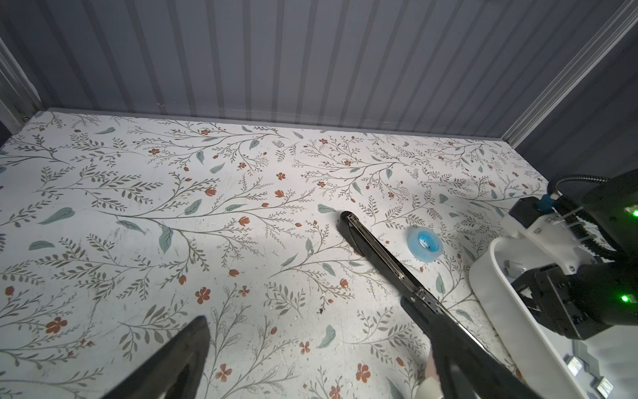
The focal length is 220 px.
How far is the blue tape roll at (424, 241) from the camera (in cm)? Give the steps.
True size ≈ 5.4 cm
Opposite edges: (412, 254), (437, 234)
Apparent size = √((437 - 412)² + (254 - 234)²) = 32 px
Distance = focal length × true size / apparent size = 220 × 5.4 / 32 = 37.1 cm
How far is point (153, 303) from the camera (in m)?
0.24
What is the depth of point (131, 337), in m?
0.22
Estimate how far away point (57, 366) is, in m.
0.20
